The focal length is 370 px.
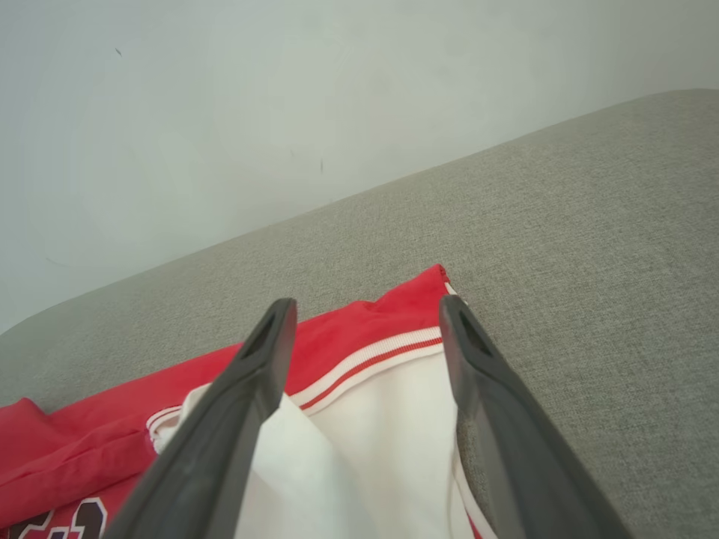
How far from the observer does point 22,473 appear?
0.660ft

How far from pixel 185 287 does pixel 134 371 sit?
10.4 centimetres

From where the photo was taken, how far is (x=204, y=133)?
1.775 ft

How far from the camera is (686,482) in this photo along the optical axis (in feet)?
0.358

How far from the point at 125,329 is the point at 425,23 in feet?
1.513

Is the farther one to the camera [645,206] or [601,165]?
[601,165]

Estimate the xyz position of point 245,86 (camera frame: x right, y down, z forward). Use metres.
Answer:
(-0.148, -0.237, 0.500)

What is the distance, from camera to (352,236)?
311 millimetres

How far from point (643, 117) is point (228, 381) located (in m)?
0.383

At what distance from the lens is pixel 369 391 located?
175 millimetres

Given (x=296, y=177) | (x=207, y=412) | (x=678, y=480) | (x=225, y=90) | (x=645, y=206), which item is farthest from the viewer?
(x=296, y=177)

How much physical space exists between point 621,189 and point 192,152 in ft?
1.768

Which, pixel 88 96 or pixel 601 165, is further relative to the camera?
pixel 88 96

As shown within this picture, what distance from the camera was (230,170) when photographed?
1.866ft

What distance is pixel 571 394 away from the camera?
145 millimetres

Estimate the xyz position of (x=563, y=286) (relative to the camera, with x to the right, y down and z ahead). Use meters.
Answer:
(0.107, 0.009, 0.186)

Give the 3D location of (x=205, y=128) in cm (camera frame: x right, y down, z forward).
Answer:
(-21.4, -19.6, 53.6)

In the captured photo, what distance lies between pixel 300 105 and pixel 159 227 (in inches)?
12.78

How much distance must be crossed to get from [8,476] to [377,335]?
23.6cm

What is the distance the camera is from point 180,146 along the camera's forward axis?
1.819 ft

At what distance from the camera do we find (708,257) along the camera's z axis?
166mm

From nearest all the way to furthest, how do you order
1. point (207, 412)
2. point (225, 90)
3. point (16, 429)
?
point (207, 412), point (16, 429), point (225, 90)

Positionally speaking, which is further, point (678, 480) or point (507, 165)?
point (507, 165)
